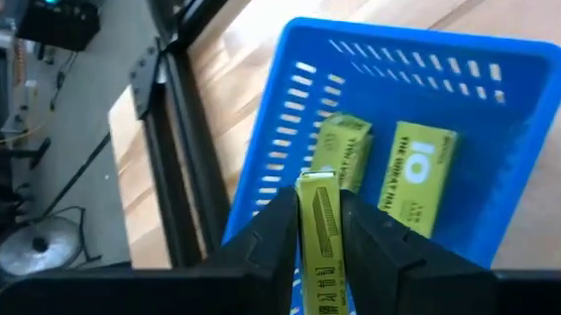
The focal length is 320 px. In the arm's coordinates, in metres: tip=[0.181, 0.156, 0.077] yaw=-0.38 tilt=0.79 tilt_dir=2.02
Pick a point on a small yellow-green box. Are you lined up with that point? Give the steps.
Small yellow-green box: pixel (318, 225)
Where the gripper would land if lowered straight down: (384, 200)
Gap right in the image ≈ 0.009 m, ignoring height (the point only appears left of the landing spot because of the viewpoint)
Gap up in the image ≈ -0.006 m
Image right, in the arm's axes = (cos(yaw), sin(yaw)) = (cos(-0.38), sin(-0.38)) = (0.929, -0.371)
Image up, in the arm's axes = (-sin(yaw), cos(yaw)) = (0.371, 0.929)
Move = gap right * image right + gap up * image up = 0.009 * (0.929, -0.371) + (-0.006) * (0.371, 0.929) = (0.006, -0.009) m
Goal = tip + move = (0.181, 0.156) + (0.006, -0.009) = (0.187, 0.147) m
Length of the move = sqrt(0.006^2 + (-0.009)^2) = 0.011 m
Lined up (within 0.02 m)? 0.011 < 0.02, so yes
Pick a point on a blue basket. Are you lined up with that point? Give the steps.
Blue basket: pixel (504, 114)
Where the gripper would land if lowered straight down: (384, 200)
Gap right in the image ≈ 0.053 m
Gap up in the image ≈ 0.037 m
Image right, in the arm's axes = (cos(yaw), sin(yaw)) = (cos(-0.38), sin(-0.38)) = (0.929, -0.371)
Image up, in the arm's axes = (-sin(yaw), cos(yaw)) = (0.371, 0.929)
Move = gap right * image right + gap up * image up = 0.053 * (0.929, -0.371) + 0.037 * (0.371, 0.929) = (0.063, 0.015) m
Goal = tip + move = (0.181, 0.156) + (0.063, 0.015) = (0.244, 0.171) m
Length of the move = sqrt(0.063^2 + 0.015^2) = 0.065 m
Lined up (within 0.02 m)? 0.065 >= 0.02, so no
